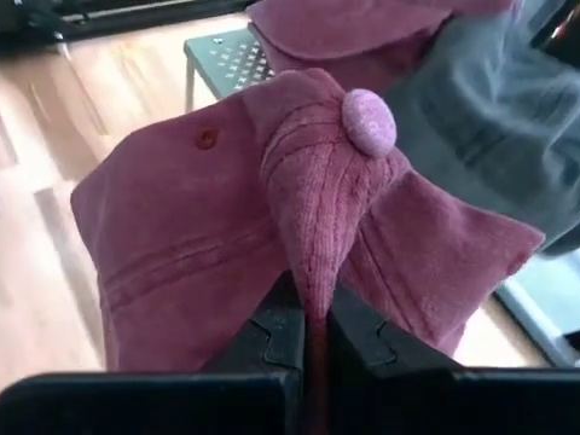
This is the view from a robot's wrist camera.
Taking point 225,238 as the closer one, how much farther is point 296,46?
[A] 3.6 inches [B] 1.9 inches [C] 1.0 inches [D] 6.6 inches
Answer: [D] 6.6 inches
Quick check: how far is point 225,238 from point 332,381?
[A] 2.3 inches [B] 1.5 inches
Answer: [A] 2.3 inches
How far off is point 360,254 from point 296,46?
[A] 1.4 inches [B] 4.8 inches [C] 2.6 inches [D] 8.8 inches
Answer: [D] 8.8 inches
